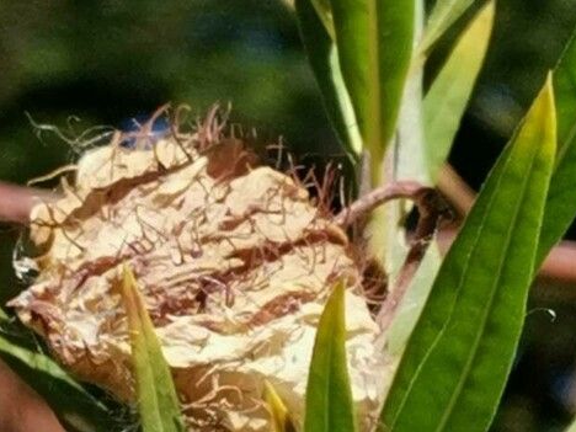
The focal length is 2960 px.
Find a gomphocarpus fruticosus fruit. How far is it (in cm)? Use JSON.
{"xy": [200, 284], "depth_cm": 39.8}
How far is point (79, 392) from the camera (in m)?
0.424
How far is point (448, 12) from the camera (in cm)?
43.4
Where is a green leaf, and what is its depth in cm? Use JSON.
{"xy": [454, 383], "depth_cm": 37.8}
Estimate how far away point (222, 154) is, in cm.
41.9
